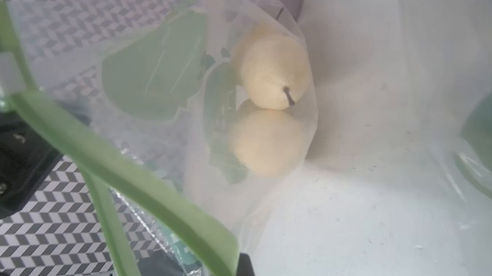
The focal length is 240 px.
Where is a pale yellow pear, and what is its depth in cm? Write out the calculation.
Pixel: (270, 140)
Edges: (251, 170), (286, 113)
Size in the image = √((286 - 251)² + (170 - 113)²) = 67 px
True size ≈ 6.2 cm
Depth = focal length · true size / size in the image = 240 · 6.2 / 67 = 22.2 cm
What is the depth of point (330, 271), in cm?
24.2
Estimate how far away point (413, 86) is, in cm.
19.6
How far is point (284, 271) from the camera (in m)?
0.30
